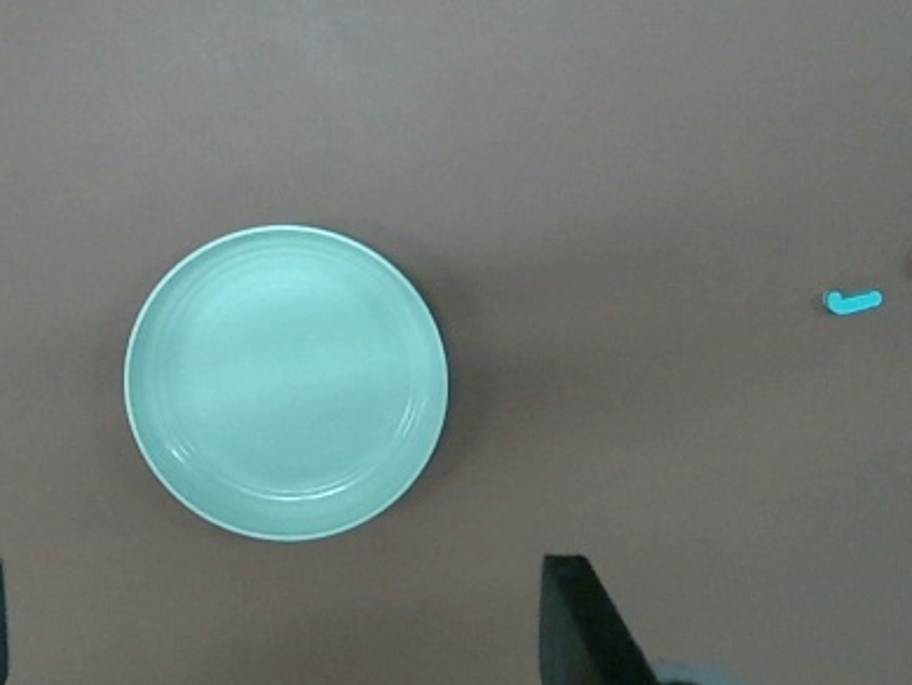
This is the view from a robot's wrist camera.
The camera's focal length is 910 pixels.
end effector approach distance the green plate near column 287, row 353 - 0.407 m
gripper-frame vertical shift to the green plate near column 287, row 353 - 0.049 m down
